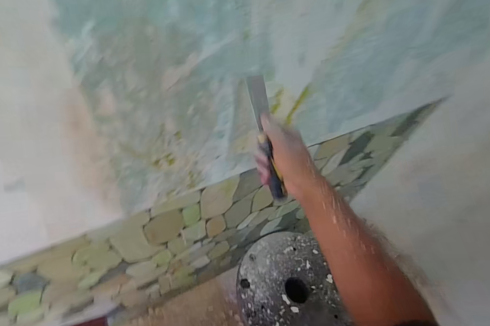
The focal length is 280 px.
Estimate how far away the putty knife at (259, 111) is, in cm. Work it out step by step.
Edge pixels: (253, 74), (279, 201)
Actual span parallel to the image plane ~ 19.3 cm
Span in pixels = sqrt((279 - 253)**2 + (201 - 74)**2) = 130 px
Depth = focal length * actual span / span in pixels = 280 * 19.3 / 130 = 41.6 cm
